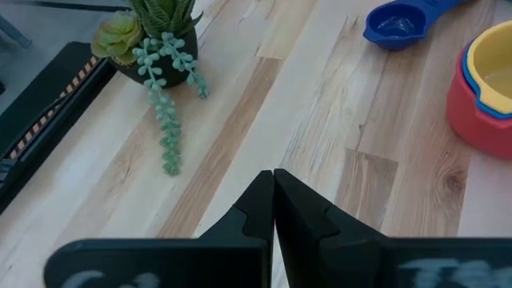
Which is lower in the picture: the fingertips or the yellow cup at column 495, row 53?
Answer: the fingertips
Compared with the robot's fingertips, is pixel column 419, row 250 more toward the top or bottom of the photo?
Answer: bottom
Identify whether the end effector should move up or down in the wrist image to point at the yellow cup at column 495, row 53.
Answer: up
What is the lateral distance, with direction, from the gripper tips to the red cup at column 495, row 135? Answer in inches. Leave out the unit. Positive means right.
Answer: 5.7
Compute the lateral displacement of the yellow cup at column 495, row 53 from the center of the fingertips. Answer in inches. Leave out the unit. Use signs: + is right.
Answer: 6.6
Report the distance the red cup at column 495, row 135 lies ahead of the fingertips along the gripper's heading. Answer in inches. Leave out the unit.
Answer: 2.7
